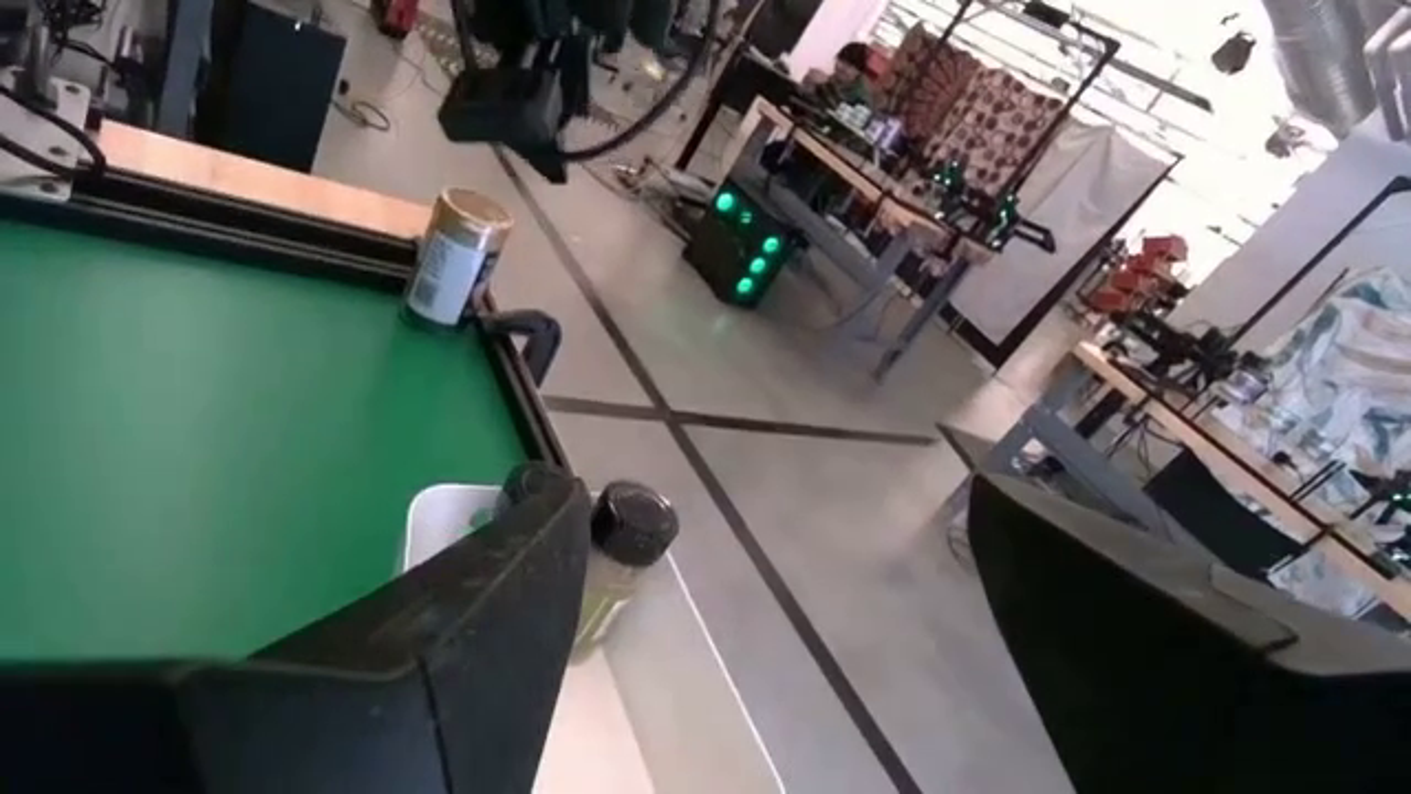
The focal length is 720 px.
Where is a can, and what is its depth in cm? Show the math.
Location: (468, 230)
Edge pixels: (428, 321), (481, 195)
Span in pixels = sqrt((481 - 428)^2 + (321 - 195)^2) = 137 px
Real span: about 11.1 cm
Depth = focal length * real span / span in pixels = 720 * 11.1 / 137 = 58.3 cm
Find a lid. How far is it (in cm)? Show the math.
Location: (633, 517)
Edge pixels: (615, 561), (651, 490)
Span in pixels = sqrt((651 - 615)^2 + (561 - 490)^2) = 80 px
Real span: about 4.1 cm
Depth = focal length * real span / span in pixels = 720 * 4.1 / 80 = 36.9 cm
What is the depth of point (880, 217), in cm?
335.8
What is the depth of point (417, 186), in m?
2.946
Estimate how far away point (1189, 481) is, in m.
2.645
